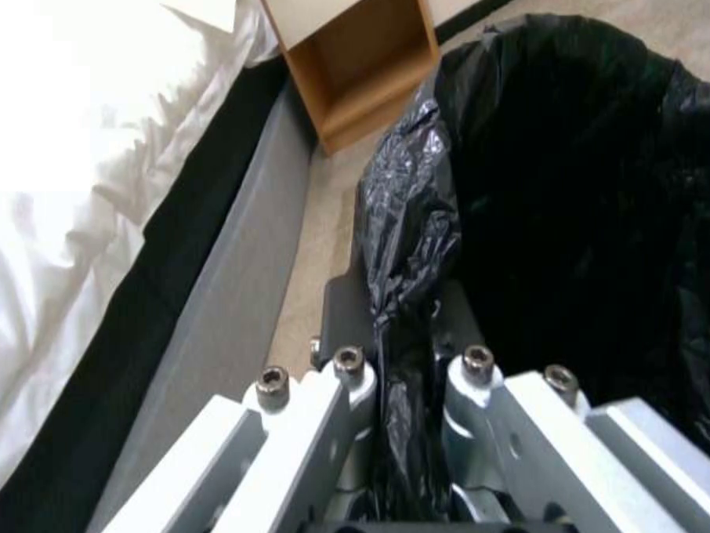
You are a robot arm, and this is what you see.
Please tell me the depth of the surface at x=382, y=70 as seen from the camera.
Looks like 125.4 centimeters.
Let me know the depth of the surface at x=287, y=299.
Estimated at 87.3 centimeters.
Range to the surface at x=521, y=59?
That's 14.6 centimeters.
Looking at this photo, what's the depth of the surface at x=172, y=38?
Its depth is about 70.4 centimeters.
